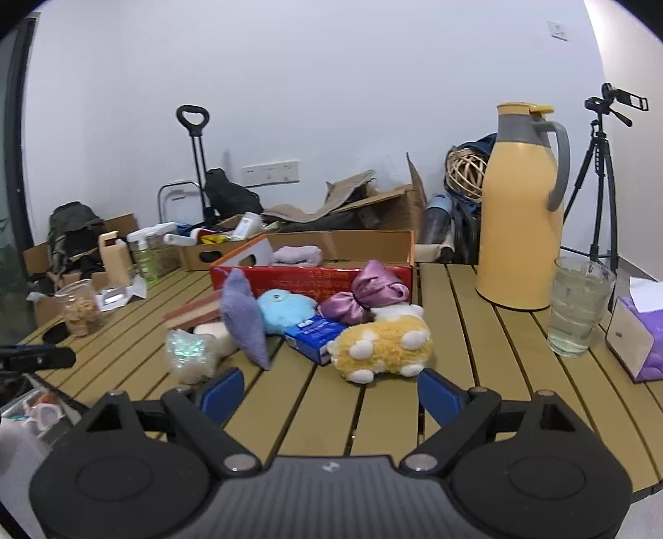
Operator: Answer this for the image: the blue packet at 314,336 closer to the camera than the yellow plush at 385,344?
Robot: No
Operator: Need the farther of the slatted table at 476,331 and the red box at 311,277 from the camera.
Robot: The red box
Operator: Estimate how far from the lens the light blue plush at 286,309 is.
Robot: 41.2 cm
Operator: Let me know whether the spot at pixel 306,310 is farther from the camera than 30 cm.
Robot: Yes
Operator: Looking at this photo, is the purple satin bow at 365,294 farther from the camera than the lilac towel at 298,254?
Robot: No
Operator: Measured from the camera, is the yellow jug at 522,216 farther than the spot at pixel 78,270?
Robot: No
